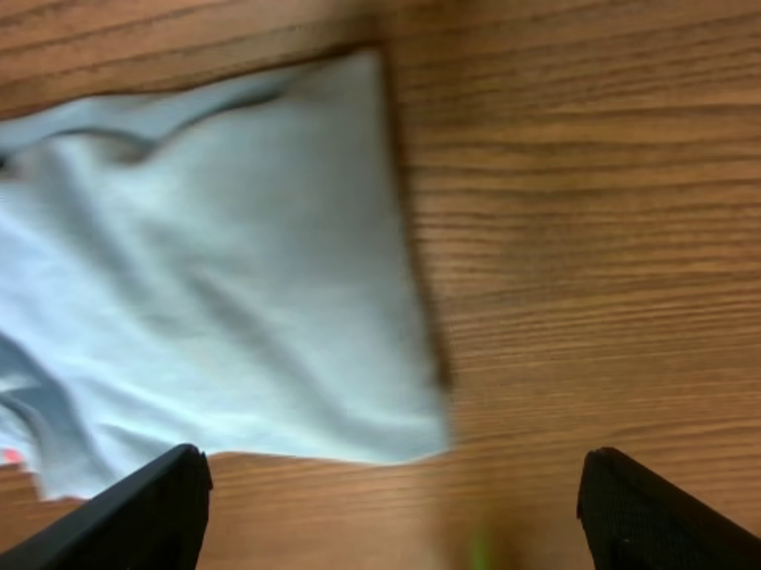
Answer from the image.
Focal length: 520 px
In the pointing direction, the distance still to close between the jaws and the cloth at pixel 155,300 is 124 millimeters.
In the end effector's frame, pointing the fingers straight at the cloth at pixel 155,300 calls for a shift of 102 millimeters left and 26 millimeters down.
